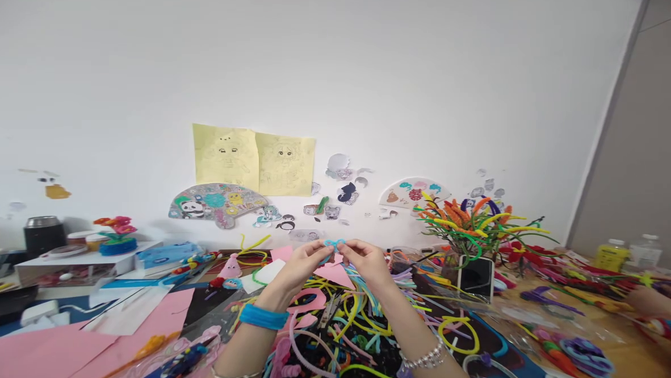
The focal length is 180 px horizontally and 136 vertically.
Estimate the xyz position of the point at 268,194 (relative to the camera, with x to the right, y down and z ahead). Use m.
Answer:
(-0.257, 0.031, 0.682)

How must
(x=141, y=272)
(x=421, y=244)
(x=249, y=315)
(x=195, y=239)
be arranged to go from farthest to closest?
(x=421, y=244), (x=195, y=239), (x=141, y=272), (x=249, y=315)

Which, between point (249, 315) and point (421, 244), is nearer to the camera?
point (249, 315)

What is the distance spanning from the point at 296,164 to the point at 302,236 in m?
0.387

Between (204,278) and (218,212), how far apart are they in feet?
0.918

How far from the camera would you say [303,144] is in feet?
2.198

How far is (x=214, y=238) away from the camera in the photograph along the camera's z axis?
0.679m

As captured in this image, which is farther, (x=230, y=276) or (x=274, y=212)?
(x=274, y=212)

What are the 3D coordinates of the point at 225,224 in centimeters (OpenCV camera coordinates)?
(-42.0, 17.7, 67.0)

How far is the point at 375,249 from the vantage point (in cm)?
30.8

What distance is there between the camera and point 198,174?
63.2 centimetres

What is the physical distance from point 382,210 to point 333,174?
29.7 centimetres

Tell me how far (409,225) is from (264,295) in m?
0.705

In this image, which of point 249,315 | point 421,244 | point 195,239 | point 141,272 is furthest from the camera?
point 421,244

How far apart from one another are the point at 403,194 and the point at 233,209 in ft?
2.248

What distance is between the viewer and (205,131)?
0.612 meters

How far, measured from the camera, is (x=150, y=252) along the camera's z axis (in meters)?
0.543

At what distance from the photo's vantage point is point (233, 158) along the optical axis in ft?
2.095

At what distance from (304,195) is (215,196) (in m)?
0.324

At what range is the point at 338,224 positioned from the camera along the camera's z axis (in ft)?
2.463

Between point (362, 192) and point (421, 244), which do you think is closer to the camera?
point (362, 192)

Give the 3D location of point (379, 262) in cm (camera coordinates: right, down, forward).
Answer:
(7.1, 15.9, 29.0)

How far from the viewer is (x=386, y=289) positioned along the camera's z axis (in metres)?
0.264
